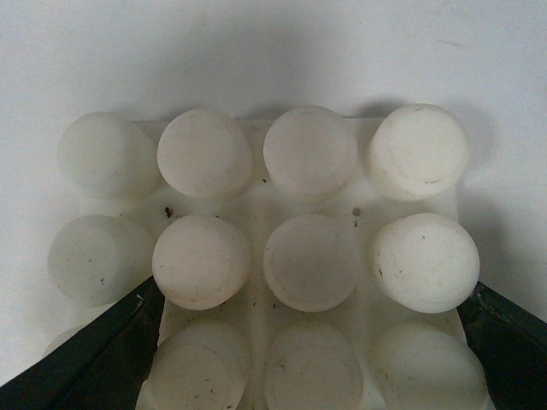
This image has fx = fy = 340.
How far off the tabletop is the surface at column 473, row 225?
0.0 cm
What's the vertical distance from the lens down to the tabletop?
10.9 cm
